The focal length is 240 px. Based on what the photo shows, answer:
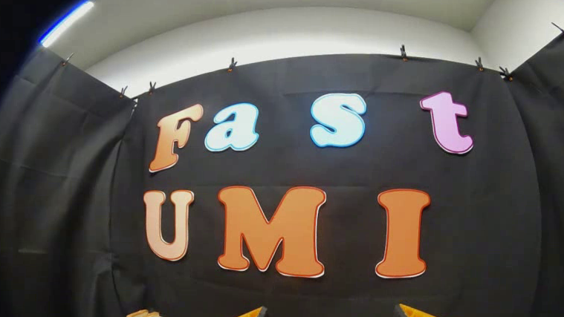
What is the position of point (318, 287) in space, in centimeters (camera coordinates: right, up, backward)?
(9.1, -41.0, -58.2)

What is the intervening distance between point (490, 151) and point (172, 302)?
1.309 m

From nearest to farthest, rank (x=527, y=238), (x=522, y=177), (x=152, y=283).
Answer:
(x=527, y=238) → (x=522, y=177) → (x=152, y=283)

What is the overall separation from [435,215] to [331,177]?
12.92 inches

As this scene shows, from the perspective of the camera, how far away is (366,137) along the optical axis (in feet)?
2.354

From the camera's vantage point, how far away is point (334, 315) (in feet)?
1.760

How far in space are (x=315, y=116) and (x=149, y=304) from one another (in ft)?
3.602

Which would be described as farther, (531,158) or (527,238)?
(531,158)

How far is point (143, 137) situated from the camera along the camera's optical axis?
104.8 cm

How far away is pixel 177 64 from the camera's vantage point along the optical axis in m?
1.285

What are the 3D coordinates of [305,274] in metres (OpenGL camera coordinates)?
(0.057, -0.368, -0.605)

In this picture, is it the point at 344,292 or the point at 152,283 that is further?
the point at 152,283

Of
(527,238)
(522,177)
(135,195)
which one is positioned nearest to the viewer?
(527,238)

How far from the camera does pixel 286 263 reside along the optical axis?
63.2 centimetres

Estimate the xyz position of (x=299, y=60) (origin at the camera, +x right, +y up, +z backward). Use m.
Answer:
(0.052, 0.476, -0.945)

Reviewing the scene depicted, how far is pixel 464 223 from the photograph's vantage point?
528 mm

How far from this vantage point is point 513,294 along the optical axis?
36.9 cm

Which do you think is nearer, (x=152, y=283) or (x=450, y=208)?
(x=450, y=208)

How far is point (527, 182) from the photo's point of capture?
500mm

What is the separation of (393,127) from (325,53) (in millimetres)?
561

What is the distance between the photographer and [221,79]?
102.4 cm

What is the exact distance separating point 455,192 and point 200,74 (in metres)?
1.207

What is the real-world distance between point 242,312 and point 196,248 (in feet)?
0.961
